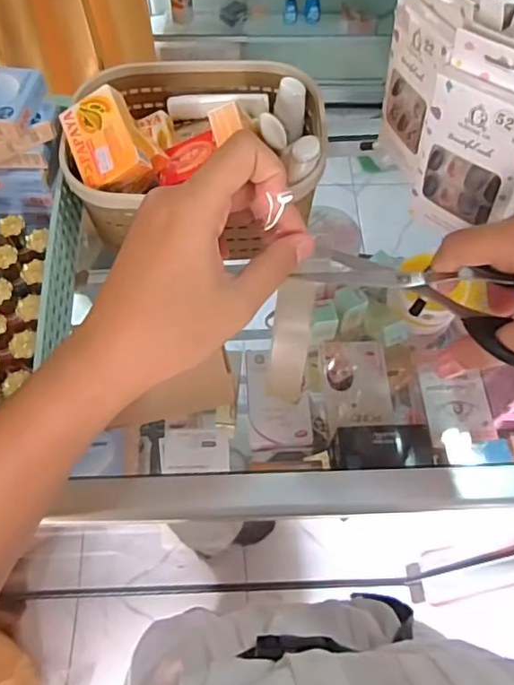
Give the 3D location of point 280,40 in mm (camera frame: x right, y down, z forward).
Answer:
(79, -1010, 1768)

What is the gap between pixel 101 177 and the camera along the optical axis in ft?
1.364

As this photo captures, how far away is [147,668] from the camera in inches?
20.27

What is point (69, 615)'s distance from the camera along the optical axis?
1.338 m

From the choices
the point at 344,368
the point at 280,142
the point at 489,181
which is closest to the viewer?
the point at 489,181

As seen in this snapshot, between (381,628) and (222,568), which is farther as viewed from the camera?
(222,568)

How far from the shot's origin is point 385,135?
0.433 meters

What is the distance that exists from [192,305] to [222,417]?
642mm

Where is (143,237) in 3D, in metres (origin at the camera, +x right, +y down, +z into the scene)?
(-0.053, -0.050, 0.254)

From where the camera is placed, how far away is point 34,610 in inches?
52.49

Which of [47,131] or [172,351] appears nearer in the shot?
[172,351]

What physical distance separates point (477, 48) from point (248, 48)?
168.3 cm

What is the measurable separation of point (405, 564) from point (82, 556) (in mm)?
748

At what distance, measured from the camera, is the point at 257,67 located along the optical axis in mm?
481

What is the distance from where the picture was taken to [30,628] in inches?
51.66

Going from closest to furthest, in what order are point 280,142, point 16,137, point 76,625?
point 16,137 → point 280,142 → point 76,625

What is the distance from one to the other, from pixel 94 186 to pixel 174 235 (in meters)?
0.209

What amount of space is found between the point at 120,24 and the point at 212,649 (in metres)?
1.350

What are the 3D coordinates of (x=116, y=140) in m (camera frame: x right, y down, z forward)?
(-0.109, -0.157, 0.412)

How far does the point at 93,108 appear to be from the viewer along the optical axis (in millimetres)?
416

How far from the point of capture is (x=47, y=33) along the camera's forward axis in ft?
3.412

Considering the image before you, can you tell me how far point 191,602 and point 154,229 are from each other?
1.243 metres
